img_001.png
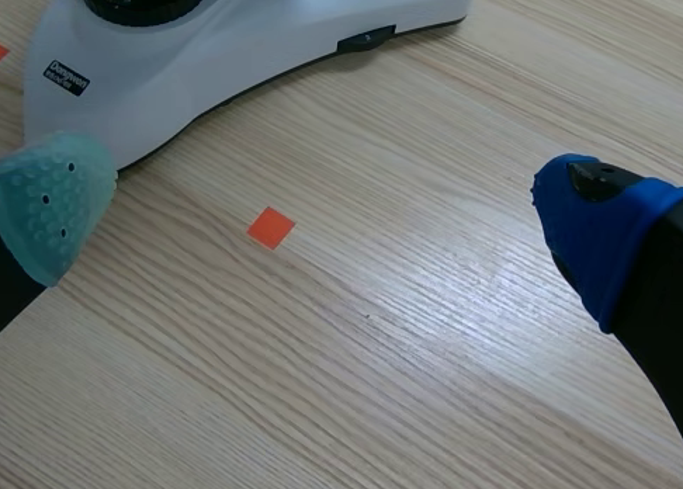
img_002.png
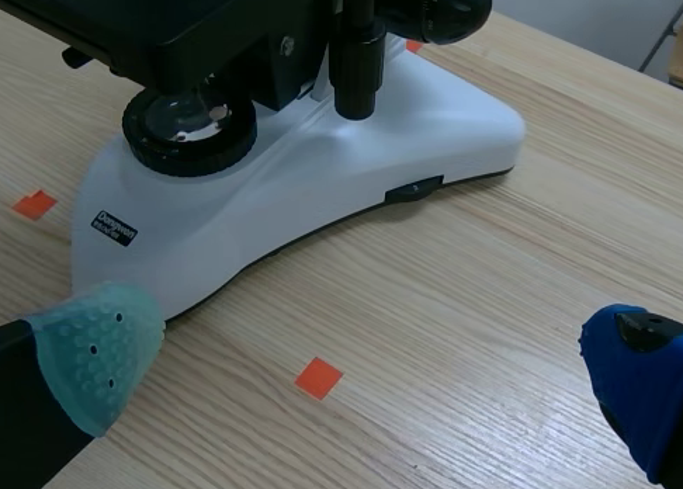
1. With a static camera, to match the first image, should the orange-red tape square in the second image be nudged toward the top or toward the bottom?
toward the top
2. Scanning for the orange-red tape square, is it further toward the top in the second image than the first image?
no
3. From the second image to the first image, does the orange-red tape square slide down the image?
no
